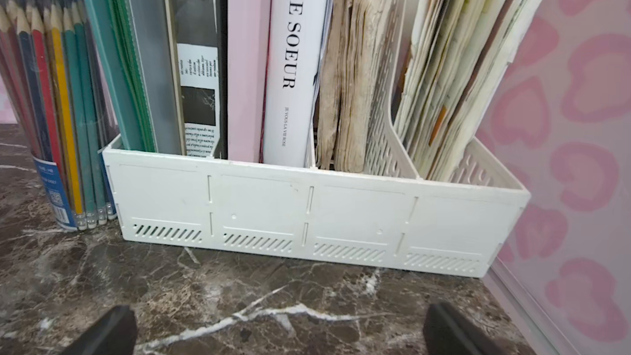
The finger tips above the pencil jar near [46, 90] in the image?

No.

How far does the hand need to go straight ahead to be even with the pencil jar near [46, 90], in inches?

Roughly 5.9 inches ahead of the tips.

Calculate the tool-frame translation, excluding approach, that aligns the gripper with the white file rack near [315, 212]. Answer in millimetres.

Shift 30 millimetres to the right and 64 millimetres down.

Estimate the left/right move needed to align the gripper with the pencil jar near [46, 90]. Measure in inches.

About 6.6 inches to the left, I think.

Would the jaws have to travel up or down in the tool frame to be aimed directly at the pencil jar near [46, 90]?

For pointing at the pencil jar near [46, 90], the required vertical shift in the gripper's frame is up.

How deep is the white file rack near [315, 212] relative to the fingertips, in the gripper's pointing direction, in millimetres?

About 137 millimetres.

